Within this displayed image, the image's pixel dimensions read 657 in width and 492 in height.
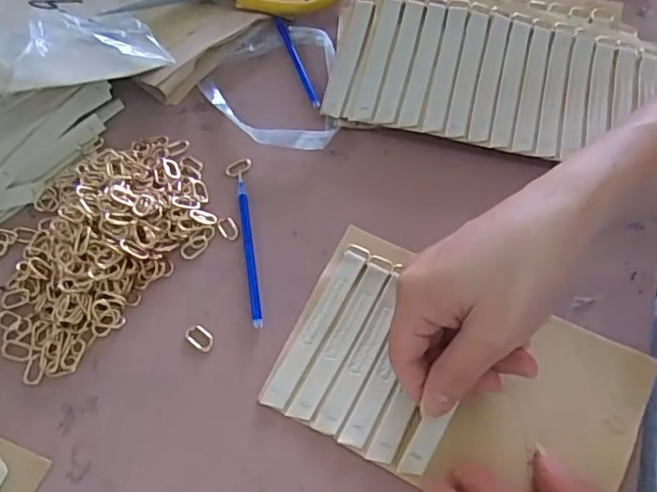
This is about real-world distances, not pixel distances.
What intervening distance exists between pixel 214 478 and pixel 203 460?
0.010 meters

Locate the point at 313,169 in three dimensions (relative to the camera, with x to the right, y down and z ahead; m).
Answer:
(-0.010, -0.052, 0.375)

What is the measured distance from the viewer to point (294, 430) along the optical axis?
0.297 metres

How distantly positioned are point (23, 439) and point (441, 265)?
23.1 cm

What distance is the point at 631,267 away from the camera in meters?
0.339

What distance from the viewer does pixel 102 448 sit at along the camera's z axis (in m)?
0.294

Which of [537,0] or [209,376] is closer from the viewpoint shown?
[209,376]

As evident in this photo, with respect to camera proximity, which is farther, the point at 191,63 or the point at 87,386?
the point at 191,63

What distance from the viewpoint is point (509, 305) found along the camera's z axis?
24.7 centimetres

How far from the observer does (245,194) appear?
362 mm

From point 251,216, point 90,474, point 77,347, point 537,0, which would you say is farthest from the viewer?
point 537,0

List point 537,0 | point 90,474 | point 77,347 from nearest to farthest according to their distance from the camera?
point 90,474 < point 77,347 < point 537,0

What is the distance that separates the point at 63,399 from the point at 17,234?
11.2 cm

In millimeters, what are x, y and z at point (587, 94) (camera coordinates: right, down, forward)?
(180, -105, 378)

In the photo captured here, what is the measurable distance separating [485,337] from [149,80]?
287mm

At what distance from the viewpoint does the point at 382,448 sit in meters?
0.291

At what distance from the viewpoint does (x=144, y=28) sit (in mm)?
395

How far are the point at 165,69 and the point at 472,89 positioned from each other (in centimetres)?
21.5

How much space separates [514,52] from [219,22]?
222 mm

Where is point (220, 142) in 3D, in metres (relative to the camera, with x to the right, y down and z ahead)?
(-0.075, -0.072, 0.385)

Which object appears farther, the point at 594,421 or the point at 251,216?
the point at 251,216

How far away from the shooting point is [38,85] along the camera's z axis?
0.347 m

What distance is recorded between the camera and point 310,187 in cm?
37.0
